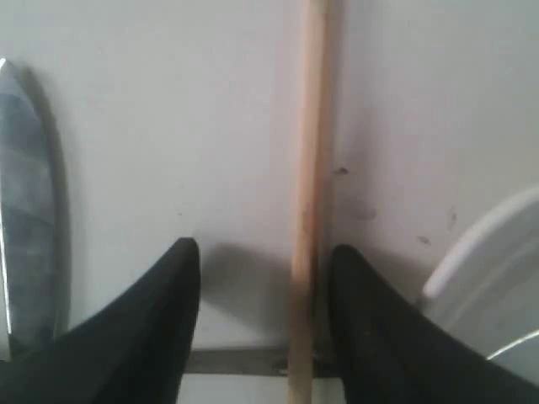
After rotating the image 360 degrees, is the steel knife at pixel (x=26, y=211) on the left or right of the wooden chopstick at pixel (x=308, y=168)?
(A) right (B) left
(B) left
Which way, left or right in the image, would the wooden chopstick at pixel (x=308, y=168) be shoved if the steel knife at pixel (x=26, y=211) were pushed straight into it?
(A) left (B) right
(B) right
